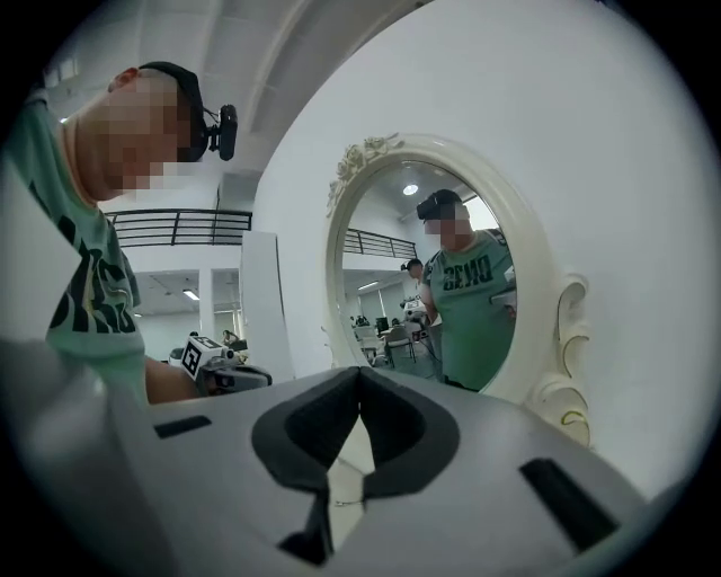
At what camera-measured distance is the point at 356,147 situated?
34.4cm

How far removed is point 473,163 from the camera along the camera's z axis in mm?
185

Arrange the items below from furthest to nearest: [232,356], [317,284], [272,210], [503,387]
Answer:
[272,210] → [317,284] → [232,356] → [503,387]

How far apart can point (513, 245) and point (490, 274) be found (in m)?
0.057

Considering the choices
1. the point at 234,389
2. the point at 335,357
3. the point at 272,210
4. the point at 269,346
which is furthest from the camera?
the point at 272,210

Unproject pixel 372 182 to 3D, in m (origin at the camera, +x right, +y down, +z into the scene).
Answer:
(0.029, -0.271, 0.398)

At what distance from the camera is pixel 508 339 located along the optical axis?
0.613 feet

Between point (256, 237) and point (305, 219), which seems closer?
point (305, 219)

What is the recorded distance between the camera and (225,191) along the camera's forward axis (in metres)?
3.298

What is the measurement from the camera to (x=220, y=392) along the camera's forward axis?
226 millimetres

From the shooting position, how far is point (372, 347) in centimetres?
45.8

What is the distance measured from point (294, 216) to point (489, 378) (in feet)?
3.118

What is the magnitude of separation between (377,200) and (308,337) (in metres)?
0.623

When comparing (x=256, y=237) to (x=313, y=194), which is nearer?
(x=313, y=194)

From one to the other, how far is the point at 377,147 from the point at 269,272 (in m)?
1.068

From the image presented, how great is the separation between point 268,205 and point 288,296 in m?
1.081

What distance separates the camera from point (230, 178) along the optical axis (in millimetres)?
3246

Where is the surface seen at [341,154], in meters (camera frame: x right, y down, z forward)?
(-0.059, -0.407, 0.447)

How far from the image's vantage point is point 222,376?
0.745ft

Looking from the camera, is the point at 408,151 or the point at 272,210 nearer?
the point at 408,151

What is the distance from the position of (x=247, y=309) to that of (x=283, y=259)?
39.3 cm

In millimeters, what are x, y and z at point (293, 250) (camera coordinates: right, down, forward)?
(-351, -187, 838)

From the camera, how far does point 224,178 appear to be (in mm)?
3164
